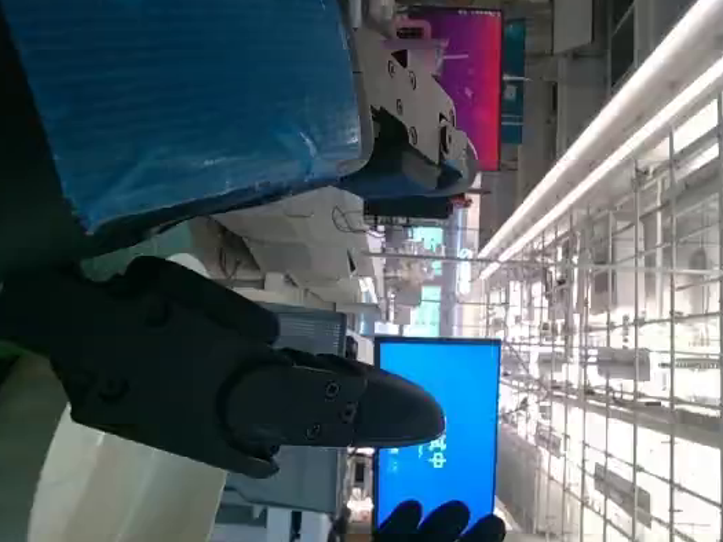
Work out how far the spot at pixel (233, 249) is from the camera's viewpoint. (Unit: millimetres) It's roughly 3224 millimetres from the lens.
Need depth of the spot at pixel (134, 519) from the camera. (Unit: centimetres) It's about 40.0 centimetres away.
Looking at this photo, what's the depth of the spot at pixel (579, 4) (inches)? About 182.6 inches.
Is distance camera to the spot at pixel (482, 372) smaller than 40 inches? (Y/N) N.
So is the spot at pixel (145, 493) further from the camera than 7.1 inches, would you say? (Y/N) Y.
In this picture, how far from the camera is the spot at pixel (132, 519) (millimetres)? Roughly 398 millimetres from the viewpoint.
